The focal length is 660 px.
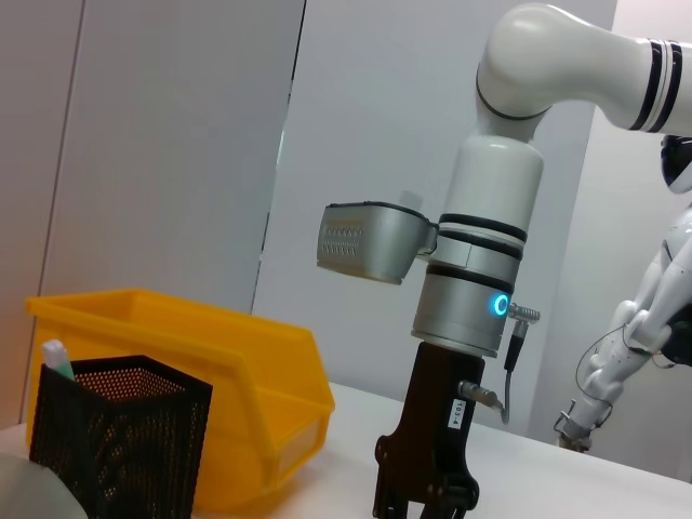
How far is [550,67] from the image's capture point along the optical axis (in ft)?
1.342

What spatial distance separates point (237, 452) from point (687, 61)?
1.278 feet

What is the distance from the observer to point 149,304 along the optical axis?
2.031 feet

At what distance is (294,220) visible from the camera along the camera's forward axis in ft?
3.049

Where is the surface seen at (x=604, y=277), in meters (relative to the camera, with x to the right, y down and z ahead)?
(0.996, 0.056, 2.482)

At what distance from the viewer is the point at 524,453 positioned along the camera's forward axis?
0.741m

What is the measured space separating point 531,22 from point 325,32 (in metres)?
0.551

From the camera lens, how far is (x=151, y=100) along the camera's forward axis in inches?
25.67

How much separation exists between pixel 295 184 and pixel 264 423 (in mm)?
523

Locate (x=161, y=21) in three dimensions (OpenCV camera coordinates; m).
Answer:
(-0.171, -0.234, 0.644)

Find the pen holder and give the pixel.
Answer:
(117, 449)

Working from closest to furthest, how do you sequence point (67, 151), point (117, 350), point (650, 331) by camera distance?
1. point (117, 350)
2. point (67, 151)
3. point (650, 331)

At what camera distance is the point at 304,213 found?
3.037ft

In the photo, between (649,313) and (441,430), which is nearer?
(441,430)

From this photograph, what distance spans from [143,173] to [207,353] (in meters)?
0.273

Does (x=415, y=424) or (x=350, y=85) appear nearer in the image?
(x=415, y=424)

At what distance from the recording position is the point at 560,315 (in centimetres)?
253.3

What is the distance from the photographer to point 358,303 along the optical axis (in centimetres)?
90.8
